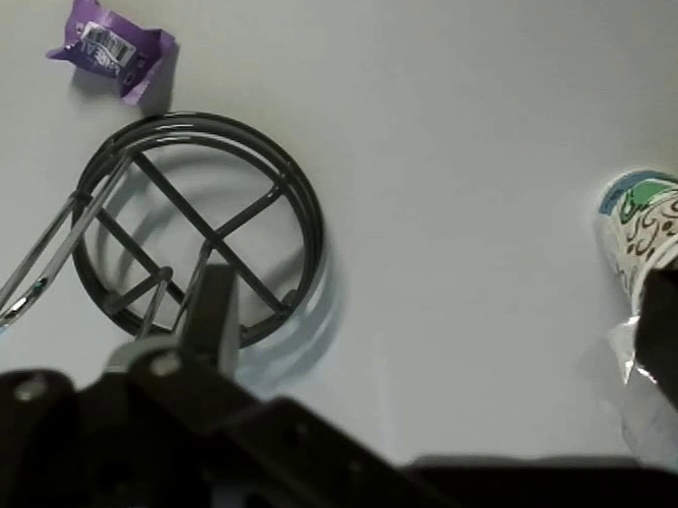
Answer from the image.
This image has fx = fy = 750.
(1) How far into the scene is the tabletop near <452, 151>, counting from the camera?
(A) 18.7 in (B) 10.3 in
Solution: A
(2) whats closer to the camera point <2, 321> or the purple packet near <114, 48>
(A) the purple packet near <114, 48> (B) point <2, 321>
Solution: A
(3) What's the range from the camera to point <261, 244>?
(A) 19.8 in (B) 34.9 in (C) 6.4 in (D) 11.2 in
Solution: A
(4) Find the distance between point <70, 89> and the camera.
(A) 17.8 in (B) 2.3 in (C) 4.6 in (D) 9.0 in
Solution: A
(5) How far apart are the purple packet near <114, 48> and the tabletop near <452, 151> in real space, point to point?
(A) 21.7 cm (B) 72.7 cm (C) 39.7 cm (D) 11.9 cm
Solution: A
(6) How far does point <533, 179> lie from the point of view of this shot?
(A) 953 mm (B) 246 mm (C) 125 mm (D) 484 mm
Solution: D
